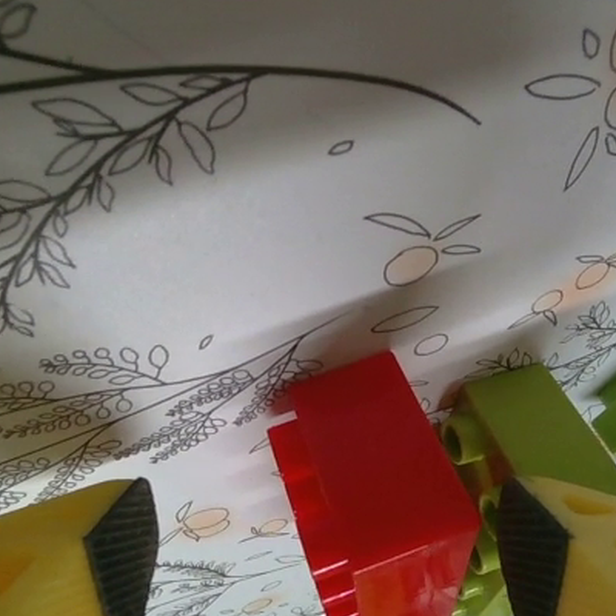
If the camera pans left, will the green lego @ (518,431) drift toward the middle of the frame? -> no
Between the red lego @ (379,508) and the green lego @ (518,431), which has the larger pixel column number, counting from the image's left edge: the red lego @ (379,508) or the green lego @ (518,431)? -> the green lego
